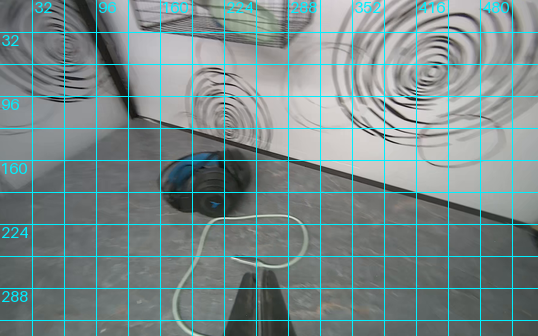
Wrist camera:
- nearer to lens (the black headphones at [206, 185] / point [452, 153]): The black headphones at [206, 185].
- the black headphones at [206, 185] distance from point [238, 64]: 0.321 metres.
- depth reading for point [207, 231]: 0.408 metres.
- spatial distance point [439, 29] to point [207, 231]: 0.526 metres.
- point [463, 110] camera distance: 0.389 metres.
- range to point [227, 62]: 0.527 metres.
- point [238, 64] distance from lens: 0.516 metres.
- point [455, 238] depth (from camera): 0.409 metres.
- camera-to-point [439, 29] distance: 0.340 metres.
